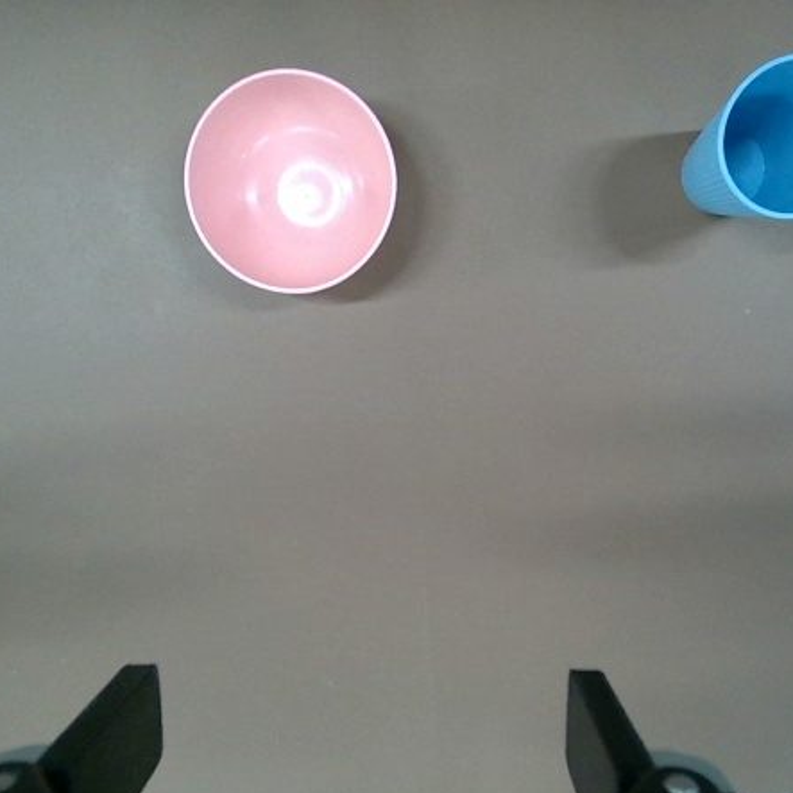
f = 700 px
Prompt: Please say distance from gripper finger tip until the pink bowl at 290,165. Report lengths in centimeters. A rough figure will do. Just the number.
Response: 40

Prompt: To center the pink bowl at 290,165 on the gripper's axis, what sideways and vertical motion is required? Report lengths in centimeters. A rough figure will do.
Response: left: 7, then up: 20

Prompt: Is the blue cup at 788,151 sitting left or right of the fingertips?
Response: right

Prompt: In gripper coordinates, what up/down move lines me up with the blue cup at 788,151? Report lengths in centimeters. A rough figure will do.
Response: up: 20

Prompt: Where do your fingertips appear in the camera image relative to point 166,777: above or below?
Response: above

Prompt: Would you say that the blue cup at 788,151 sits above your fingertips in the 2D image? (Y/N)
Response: Y

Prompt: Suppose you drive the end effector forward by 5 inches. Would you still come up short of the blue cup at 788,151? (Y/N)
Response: Y

